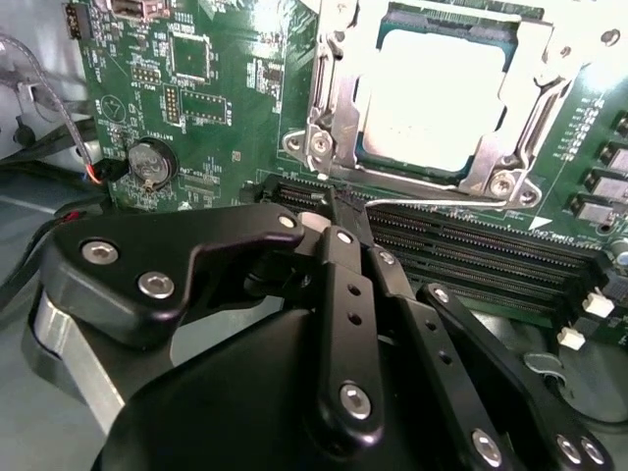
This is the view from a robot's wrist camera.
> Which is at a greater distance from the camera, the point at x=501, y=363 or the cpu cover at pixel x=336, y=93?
The cpu cover at pixel x=336, y=93.
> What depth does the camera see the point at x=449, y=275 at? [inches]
6.8 inches.
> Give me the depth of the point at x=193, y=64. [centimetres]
15.3 centimetres.
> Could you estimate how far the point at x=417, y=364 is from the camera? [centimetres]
8.4 centimetres.
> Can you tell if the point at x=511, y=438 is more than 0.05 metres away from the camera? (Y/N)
Y.
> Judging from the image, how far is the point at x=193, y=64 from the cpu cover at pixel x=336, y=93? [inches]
2.3 inches.
